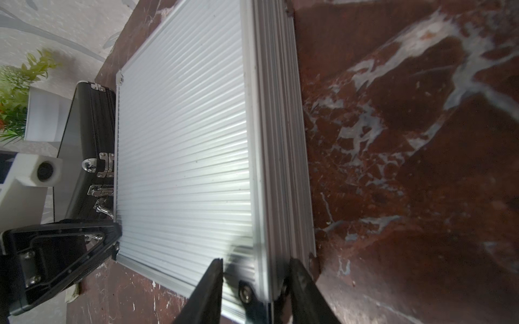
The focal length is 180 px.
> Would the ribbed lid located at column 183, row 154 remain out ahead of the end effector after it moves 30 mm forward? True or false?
true
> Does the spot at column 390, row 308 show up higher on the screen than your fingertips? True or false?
false
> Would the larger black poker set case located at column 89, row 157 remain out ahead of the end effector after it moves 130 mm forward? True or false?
true
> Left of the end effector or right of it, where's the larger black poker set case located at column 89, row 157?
left
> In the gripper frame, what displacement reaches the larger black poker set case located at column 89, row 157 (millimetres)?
left: 258 mm, down: 31 mm and forward: 194 mm
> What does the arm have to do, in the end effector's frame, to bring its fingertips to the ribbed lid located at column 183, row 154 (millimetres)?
left: 53 mm, up: 33 mm and forward: 61 mm
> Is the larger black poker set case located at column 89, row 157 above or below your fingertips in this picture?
above
